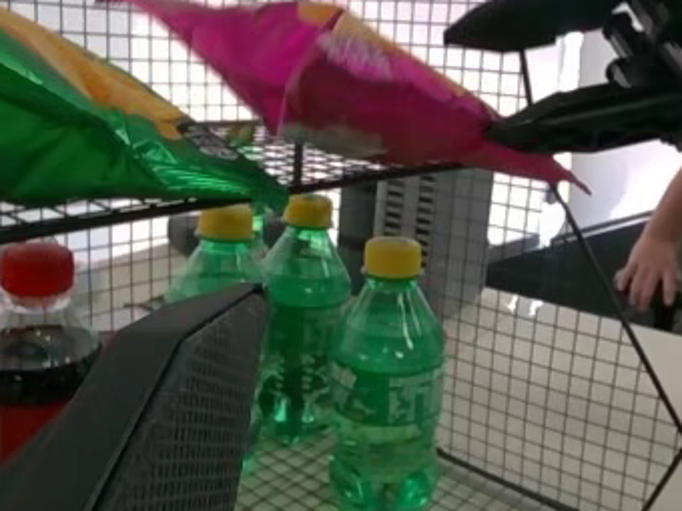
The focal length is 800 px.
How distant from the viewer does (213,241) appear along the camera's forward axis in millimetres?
433

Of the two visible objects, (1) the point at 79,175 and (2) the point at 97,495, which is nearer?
(2) the point at 97,495

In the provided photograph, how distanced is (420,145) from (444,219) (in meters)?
0.411

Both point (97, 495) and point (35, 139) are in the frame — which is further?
point (35, 139)

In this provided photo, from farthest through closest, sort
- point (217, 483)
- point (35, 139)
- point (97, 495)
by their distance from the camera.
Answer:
point (35, 139)
point (217, 483)
point (97, 495)

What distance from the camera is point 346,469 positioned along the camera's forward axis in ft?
1.378

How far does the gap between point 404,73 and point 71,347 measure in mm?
186

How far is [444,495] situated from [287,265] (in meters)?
0.161

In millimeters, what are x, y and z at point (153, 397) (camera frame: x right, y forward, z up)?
(-16, 71, -12)

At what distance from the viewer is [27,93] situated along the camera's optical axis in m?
0.177

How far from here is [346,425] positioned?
0.413 m

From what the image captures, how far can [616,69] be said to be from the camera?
0.316 m

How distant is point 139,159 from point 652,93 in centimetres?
20.4

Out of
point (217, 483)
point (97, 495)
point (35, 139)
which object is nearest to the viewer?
point (97, 495)

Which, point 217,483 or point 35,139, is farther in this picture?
point 35,139

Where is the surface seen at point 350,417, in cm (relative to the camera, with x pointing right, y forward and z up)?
(0.5, 41.0, -8.3)

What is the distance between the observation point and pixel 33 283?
0.331 m

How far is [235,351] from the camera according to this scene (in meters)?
0.092

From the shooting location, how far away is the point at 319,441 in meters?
0.498

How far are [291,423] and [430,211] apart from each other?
10.46 inches

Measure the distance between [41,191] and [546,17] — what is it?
23.5 cm

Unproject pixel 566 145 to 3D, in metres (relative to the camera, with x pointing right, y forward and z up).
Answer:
(0.093, 0.318, 0.046)

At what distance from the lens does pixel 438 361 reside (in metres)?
0.413
